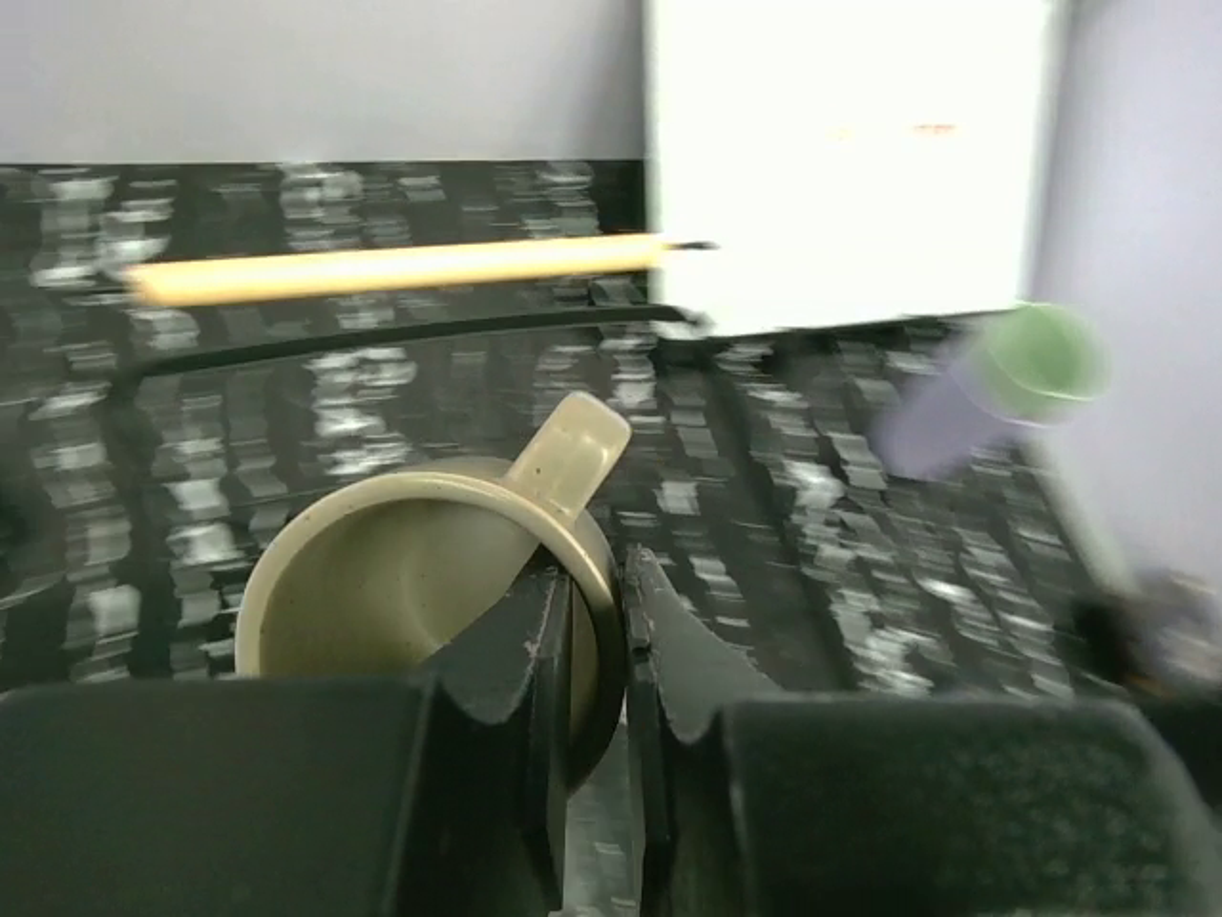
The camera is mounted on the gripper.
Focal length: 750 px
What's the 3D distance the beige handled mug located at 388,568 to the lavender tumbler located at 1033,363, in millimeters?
537 millimeters

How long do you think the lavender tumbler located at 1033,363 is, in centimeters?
18 centimeters

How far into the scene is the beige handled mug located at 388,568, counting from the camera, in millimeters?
158 millimeters

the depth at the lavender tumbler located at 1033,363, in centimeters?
55 centimeters

